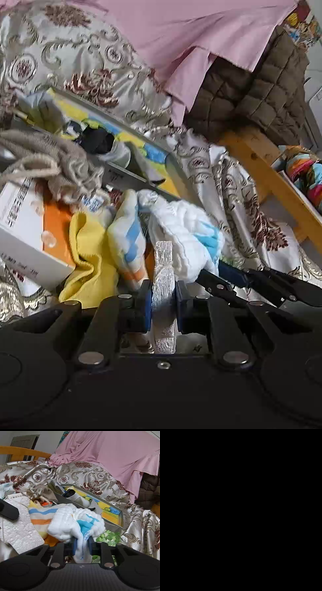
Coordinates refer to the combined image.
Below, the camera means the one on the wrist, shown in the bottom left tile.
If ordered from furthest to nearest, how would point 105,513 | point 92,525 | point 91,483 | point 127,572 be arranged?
point 91,483 > point 105,513 > point 92,525 > point 127,572

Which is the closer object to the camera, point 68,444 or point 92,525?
point 92,525

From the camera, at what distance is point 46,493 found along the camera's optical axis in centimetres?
24.5

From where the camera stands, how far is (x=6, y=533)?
8.2cm

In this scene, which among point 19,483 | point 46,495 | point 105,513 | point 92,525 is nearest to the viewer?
point 92,525

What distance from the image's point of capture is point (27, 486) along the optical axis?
0.336 meters

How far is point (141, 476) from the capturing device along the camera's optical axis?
656 millimetres

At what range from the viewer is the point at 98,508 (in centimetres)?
32.9

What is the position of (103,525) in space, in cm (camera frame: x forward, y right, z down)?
(15.5, 4.0, 2.6)

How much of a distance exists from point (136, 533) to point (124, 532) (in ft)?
0.202

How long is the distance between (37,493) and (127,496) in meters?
0.665

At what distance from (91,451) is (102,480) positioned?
0.604 m

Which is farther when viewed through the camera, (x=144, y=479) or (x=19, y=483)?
(x=144, y=479)

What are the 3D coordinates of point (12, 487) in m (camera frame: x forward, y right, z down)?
(0.221, -0.213, -0.077)

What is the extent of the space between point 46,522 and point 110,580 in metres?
0.156

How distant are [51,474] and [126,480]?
2.556 ft

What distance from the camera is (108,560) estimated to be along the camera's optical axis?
58 mm

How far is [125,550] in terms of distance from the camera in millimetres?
73

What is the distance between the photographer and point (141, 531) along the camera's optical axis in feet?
1.094

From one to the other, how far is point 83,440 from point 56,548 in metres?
1.268

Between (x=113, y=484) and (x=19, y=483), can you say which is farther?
(x=113, y=484)

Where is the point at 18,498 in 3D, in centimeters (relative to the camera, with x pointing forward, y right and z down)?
(19.9, -16.4, -3.5)

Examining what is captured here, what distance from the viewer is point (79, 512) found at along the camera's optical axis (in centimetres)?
17.2
